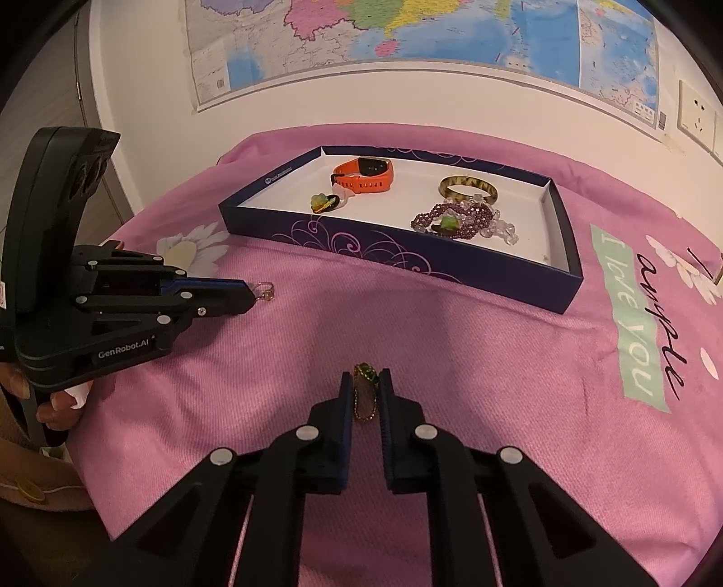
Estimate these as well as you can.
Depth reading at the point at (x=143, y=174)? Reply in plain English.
It's 76.3 centimeters away.

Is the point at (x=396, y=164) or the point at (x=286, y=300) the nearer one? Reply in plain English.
The point at (x=286, y=300) is closer to the camera.

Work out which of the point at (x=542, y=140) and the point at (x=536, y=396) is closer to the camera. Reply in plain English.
Should be the point at (x=536, y=396).

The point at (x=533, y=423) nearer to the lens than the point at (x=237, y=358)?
Yes

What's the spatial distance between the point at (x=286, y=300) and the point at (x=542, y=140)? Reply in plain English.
Straight line: 39.4 centimeters.

